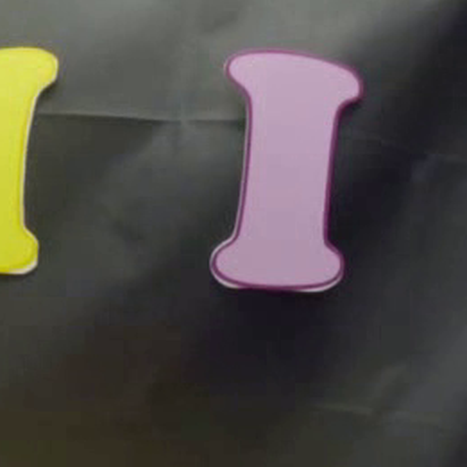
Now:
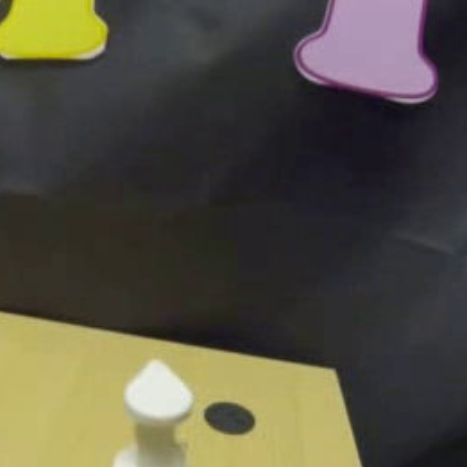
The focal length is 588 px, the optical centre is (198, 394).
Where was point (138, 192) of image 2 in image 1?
[79, 391]
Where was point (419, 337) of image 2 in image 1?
out of view
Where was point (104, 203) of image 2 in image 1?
[48, 402]
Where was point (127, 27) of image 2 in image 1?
[56, 242]
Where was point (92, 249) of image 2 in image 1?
[41, 445]
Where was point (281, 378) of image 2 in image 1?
out of view
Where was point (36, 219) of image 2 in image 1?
out of view
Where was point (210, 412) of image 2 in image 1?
out of view
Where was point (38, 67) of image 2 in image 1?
out of view
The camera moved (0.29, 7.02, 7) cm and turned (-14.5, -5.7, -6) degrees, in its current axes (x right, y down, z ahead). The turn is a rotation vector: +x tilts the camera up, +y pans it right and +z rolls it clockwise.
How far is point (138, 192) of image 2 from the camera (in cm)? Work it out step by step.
In image 1: (79, 391)
Lens distortion: too large to triangulate
Depth: about 67.3 cm
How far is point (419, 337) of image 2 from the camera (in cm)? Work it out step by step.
In image 1: out of view, so can't triangulate
Depth: about 77.5 cm
